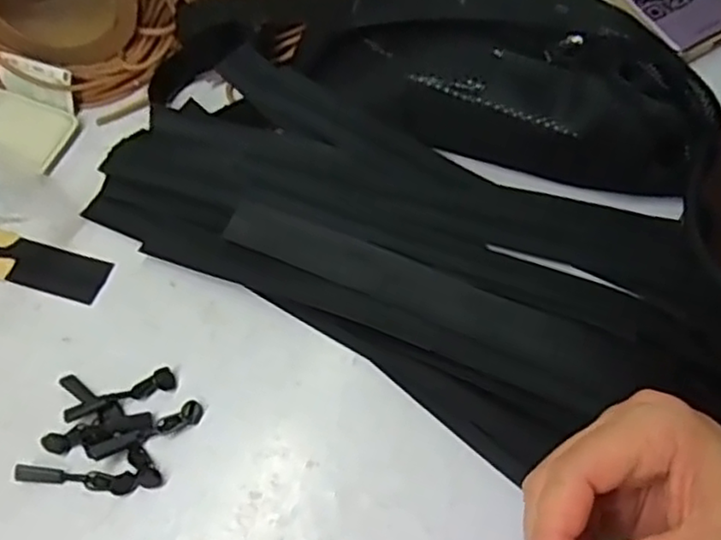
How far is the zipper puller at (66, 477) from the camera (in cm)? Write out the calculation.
Endpoints: (14, 476), (139, 484)
Real span ≈ 6.9 cm
Span in pixels = √((139 - 14)² + (484 - 476)²) = 125 px
Focal length ≈ 680 px
Distance from the camera = focal length × real span / span in pixels = 680 × 6.9 / 125 = 37.5 cm
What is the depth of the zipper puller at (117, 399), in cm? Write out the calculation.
Endpoints: (64, 391), (176, 376)
Real span ≈ 6.5 cm
Span in pixels = √((176 - 64)² + (391 - 376)²) = 113 px
Distance from the camera = focal length × real span / span in pixels = 680 × 6.5 / 113 = 39.1 cm
